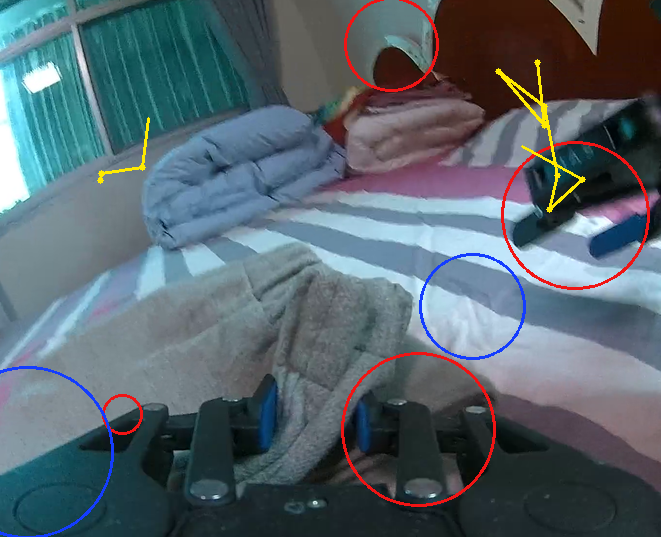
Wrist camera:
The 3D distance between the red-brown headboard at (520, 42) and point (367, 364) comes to 1120 millimeters.
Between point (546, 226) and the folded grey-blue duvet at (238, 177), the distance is 803 millimeters.
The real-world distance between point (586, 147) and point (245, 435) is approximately 159 millimeters.
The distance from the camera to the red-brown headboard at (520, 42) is 804 millimeters.
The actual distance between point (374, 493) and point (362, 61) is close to 1815 millimeters.
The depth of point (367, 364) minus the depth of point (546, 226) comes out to -28 millimeters.
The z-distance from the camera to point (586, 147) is 111 millimeters.
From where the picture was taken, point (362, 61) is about 1537 millimeters away.
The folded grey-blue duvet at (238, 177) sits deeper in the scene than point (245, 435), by 767 millimeters.
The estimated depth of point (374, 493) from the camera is 57 millimeters.
